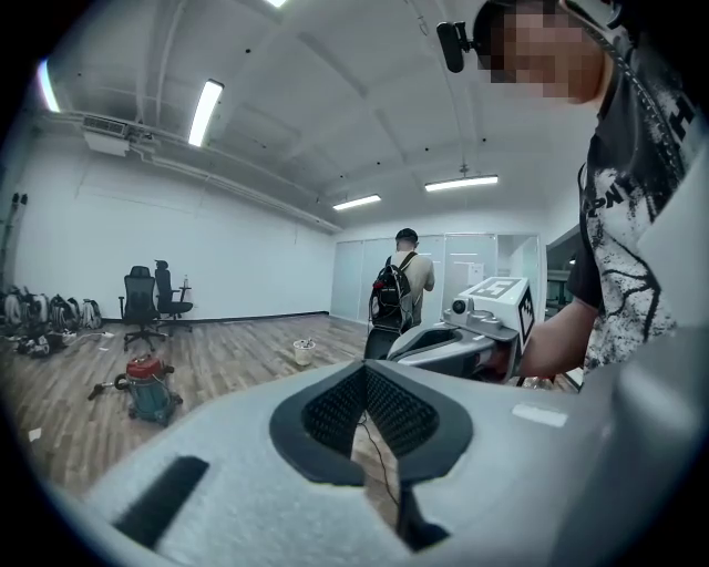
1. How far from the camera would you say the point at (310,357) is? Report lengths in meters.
2.04
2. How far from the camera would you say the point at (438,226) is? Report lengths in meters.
3.66
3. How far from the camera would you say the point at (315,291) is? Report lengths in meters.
5.04
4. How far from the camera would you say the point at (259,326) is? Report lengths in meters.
3.22
